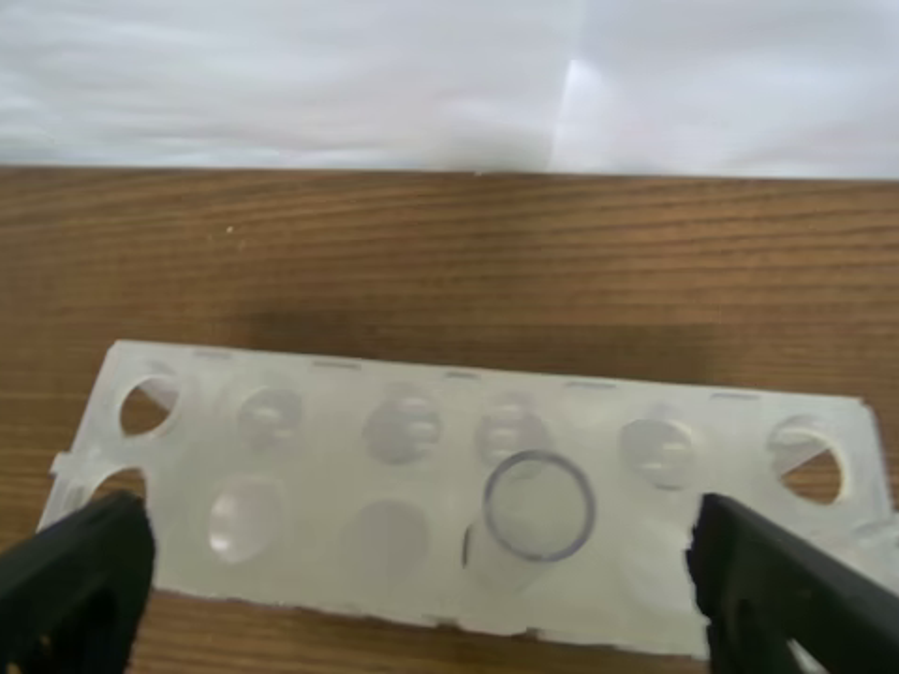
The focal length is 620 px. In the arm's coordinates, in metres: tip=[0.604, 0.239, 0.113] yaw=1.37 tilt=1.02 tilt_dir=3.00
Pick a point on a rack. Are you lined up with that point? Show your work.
Rack: at (386, 495)
Going straight down, the gripper lands at: (433, 569)
Gap right in the picture: about -0.010 m
Gap up in the picture: about 0.015 m
Picture right, in the arm's axes = (cos(yaw), sin(yaw)) = (cos(1.37), sin(1.37)) = (0.199, 0.980)
Picture up, in the arm's axes = (-sin(yaw), cos(yaw)) = (-0.980, 0.199)
Move = gap right * picture right + gap up * picture up = -0.010 * (0.199, 0.980) + 0.015 * (-0.980, 0.199) = (-0.017, -0.007) m
New position = tip + move = (0.604, 0.239) + (-0.017, -0.007) = (0.587, 0.232) m
Distance to move = sqrt((-0.017)^2 + (-0.007)^2) = 0.018 m
Lined up (within 0.02 m)? 0.018 < 0.02, so yes
